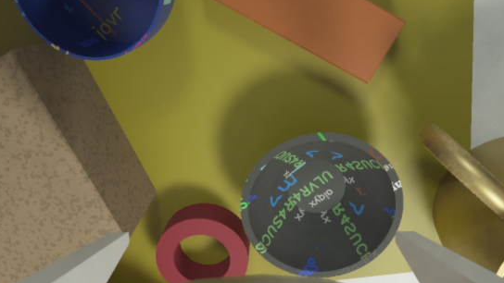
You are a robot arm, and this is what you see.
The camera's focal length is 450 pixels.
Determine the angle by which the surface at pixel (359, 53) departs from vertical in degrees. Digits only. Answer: 90
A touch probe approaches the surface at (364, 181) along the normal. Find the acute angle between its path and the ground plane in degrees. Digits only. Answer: 39
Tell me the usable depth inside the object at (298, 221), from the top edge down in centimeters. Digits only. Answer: 2.8
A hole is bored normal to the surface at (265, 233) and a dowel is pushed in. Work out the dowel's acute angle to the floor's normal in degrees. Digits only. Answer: 58
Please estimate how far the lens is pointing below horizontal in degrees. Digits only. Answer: 71
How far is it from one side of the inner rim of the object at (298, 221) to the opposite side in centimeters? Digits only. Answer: 7.3
